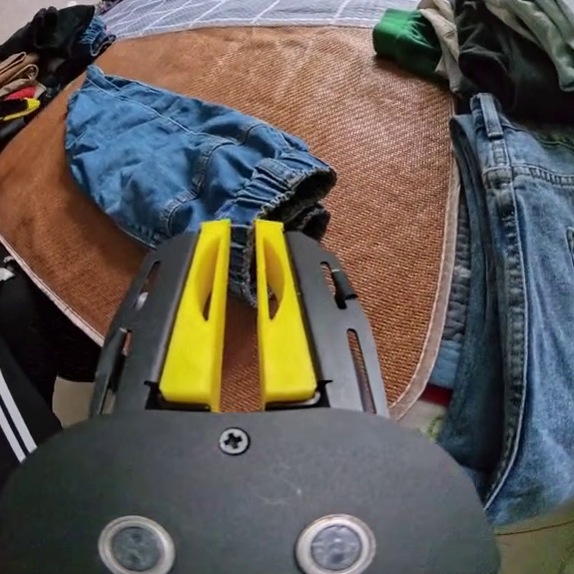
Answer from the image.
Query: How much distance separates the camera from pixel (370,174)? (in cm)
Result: Approx. 32.3cm
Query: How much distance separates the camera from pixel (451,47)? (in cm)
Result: Approx. 28.0cm
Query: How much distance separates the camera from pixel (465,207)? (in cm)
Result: Approx. 28.8cm
